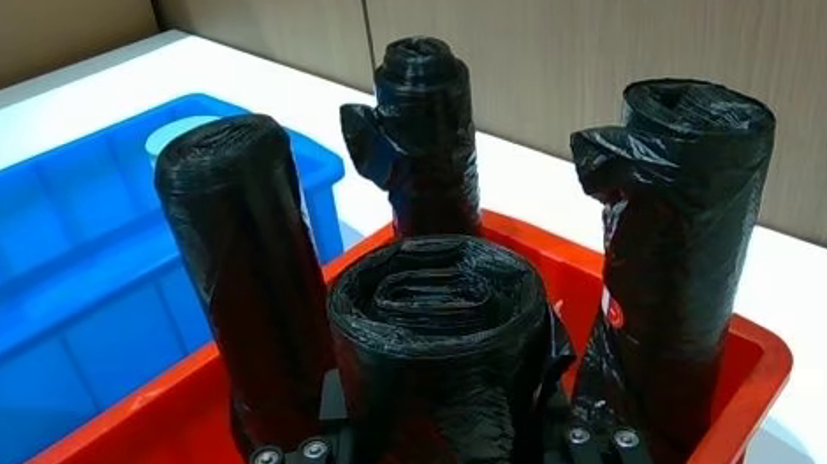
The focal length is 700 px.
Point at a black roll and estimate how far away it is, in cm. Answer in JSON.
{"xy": [227, 188], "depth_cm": 20.7}
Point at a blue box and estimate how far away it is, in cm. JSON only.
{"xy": [32, 296], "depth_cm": 43.0}
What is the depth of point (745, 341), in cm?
25.1
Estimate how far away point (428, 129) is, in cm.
26.8
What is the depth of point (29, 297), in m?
0.43
